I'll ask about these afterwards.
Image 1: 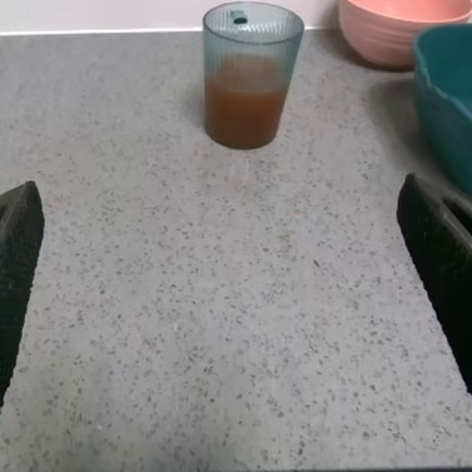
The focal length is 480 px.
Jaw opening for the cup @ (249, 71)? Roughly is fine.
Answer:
roughly 7 centimeters
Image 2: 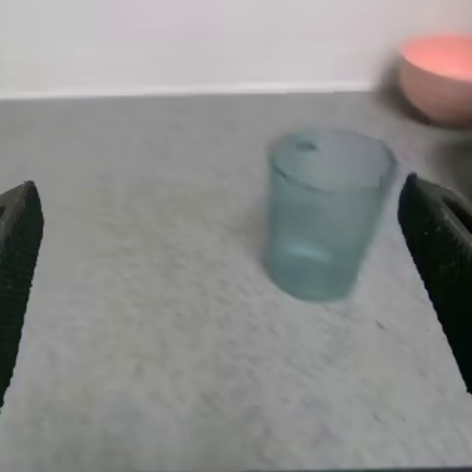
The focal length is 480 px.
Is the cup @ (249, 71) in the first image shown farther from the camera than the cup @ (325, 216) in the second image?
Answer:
yes
